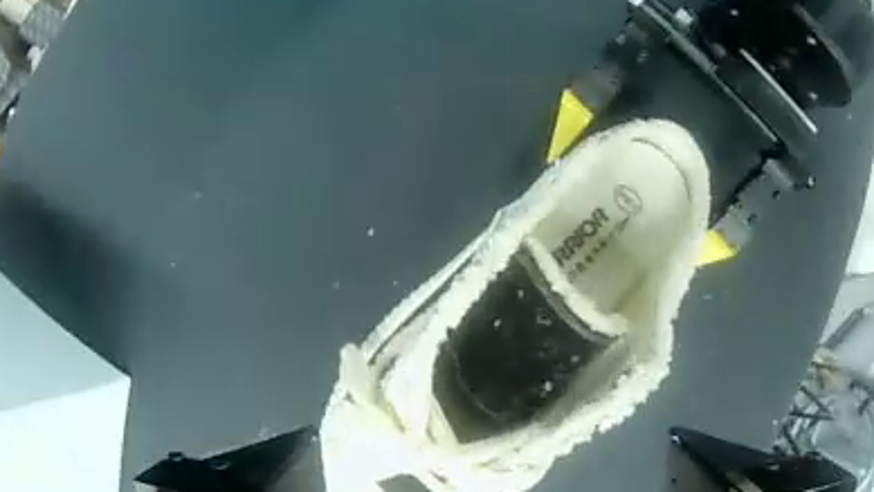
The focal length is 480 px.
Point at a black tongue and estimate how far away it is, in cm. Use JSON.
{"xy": [515, 353], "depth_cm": 18.5}
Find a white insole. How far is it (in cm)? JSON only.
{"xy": [612, 232], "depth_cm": 23.1}
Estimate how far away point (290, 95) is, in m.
0.26
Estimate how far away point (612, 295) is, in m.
0.23
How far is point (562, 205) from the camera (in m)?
0.23
